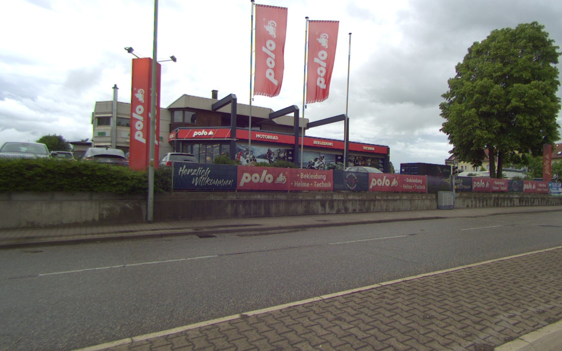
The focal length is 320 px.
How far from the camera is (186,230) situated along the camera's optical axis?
955 centimetres

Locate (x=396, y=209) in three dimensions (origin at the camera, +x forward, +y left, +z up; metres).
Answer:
(17.30, -6.23, -1.75)

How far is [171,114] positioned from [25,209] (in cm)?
2638

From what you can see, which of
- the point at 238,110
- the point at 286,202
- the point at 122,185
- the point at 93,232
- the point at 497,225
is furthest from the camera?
the point at 238,110

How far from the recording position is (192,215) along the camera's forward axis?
39.0ft

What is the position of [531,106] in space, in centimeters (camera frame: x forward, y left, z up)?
(3047, -2376, 631)

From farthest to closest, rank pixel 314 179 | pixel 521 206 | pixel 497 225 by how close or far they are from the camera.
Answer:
pixel 521 206 → pixel 314 179 → pixel 497 225

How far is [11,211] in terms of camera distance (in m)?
9.12

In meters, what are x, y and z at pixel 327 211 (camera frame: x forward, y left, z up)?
(14.98, -2.17, -1.62)

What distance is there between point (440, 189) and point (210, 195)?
14494mm

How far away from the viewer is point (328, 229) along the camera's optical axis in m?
10.8

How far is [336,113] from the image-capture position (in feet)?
128

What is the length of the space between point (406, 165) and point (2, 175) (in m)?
34.8

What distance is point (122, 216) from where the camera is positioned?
10592mm

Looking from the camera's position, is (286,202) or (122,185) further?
(286,202)

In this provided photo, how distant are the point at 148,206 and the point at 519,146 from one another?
138 feet

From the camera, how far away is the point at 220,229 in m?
10.0

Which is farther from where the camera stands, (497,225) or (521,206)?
(521,206)

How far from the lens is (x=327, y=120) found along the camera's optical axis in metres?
40.6

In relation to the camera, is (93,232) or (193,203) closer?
(93,232)

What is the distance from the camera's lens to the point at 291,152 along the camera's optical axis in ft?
112

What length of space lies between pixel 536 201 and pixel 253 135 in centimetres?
2555

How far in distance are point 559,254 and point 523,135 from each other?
32.8 metres
